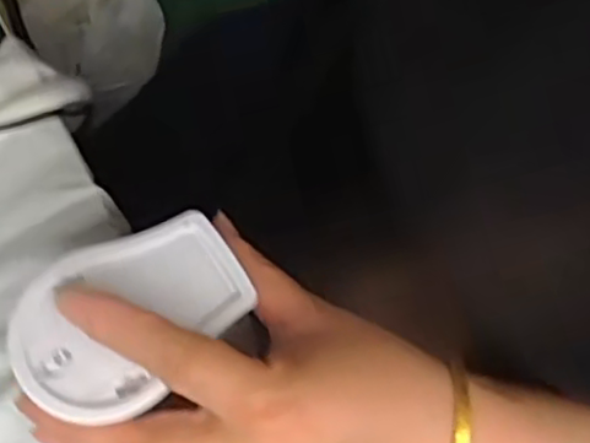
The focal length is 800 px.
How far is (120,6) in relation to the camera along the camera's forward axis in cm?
95.0

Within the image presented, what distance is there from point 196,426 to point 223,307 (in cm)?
4.5

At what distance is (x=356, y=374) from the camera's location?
28.5 cm

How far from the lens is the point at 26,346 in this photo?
28.8cm

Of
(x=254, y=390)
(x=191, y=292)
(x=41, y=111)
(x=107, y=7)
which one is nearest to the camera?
(x=254, y=390)

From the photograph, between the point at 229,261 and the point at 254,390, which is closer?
the point at 254,390

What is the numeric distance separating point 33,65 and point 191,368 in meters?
0.183

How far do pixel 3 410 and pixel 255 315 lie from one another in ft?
0.382

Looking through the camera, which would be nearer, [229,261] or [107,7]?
[229,261]

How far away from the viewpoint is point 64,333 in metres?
0.294

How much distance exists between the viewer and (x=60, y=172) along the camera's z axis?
1.186 feet

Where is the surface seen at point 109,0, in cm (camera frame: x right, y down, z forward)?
(-21.8, -26.0, 92.7)

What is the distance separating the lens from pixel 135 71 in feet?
3.305

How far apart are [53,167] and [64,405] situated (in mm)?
123

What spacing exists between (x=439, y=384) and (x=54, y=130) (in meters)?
0.204

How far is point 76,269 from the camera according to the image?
11.83 inches

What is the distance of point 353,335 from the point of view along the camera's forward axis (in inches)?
11.76

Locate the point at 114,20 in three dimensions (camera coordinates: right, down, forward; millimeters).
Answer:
(-216, -240, 943)

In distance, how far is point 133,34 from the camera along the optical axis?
982 millimetres

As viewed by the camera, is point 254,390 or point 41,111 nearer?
point 254,390

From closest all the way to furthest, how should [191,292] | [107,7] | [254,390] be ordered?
[254,390]
[191,292]
[107,7]

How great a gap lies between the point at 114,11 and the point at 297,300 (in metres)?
0.723

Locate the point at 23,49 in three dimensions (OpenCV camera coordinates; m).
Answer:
(-0.131, -0.083, 0.379)
